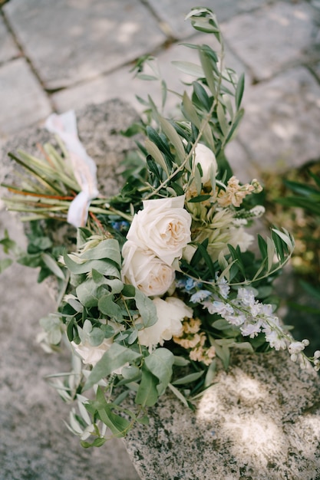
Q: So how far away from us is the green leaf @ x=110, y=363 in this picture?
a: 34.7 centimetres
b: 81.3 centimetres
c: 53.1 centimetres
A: b
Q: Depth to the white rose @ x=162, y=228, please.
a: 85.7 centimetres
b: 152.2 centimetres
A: a
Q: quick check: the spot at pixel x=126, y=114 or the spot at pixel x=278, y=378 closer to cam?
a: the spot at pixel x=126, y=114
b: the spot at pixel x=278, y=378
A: b
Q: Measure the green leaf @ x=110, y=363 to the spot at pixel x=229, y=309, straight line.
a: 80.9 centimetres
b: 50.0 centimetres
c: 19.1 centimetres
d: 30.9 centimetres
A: c
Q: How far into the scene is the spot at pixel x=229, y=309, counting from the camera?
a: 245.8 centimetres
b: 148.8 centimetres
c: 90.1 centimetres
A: c
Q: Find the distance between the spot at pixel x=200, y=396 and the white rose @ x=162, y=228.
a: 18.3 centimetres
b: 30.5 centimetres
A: b
